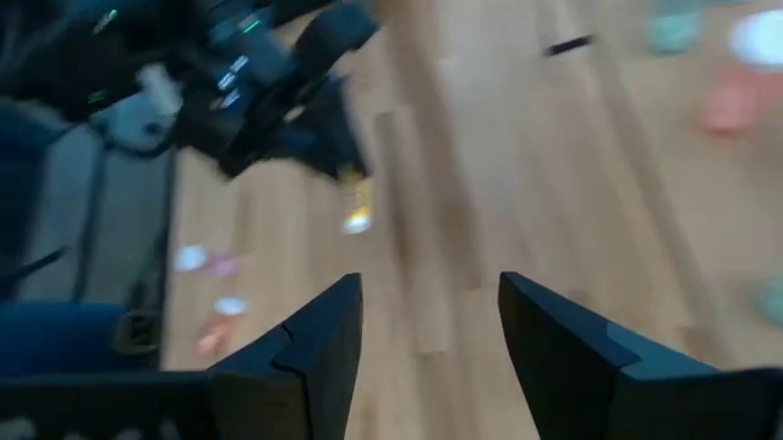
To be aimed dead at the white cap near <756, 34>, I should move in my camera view up.
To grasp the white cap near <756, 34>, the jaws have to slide right.
